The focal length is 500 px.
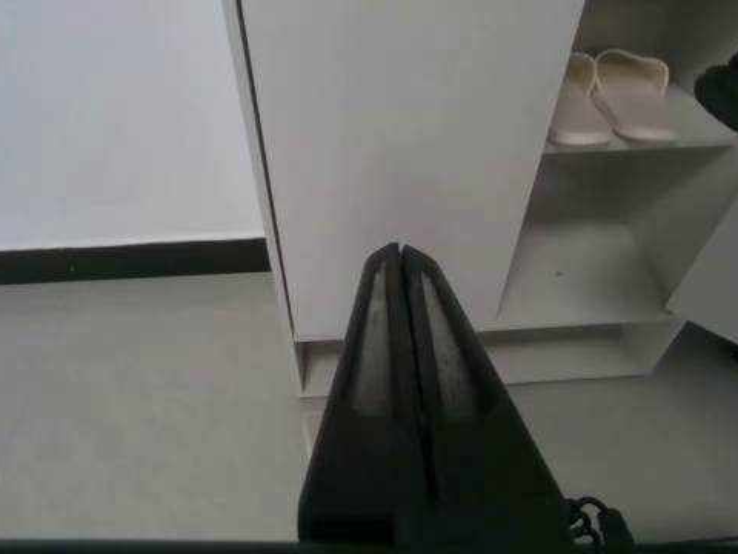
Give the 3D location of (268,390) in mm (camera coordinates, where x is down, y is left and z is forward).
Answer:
(163, 145, 728)

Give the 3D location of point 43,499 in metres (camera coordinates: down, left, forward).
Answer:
(0.278, 0.407, 0.622)

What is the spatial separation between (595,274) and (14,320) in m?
0.887

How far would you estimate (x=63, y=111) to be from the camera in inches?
26.20

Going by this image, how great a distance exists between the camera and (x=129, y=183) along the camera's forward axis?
747 millimetres

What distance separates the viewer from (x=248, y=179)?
2.492 feet

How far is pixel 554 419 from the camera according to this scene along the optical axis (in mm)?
711

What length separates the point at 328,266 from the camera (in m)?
0.524

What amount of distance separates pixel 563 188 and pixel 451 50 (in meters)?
0.488

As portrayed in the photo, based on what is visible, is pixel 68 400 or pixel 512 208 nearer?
pixel 512 208

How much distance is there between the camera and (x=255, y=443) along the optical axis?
67.5cm

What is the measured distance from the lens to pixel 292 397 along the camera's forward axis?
72.2cm

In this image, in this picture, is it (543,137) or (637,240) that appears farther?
(637,240)

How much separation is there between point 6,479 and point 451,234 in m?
0.638

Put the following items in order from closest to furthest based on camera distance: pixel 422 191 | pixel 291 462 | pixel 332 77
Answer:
pixel 332 77 < pixel 422 191 < pixel 291 462

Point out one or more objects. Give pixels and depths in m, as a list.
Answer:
- bottom shelf (577, 285): 0.685 m
- cream slippers (614, 93): 0.576 m

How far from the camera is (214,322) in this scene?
0.806m

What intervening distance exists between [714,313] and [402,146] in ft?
1.462
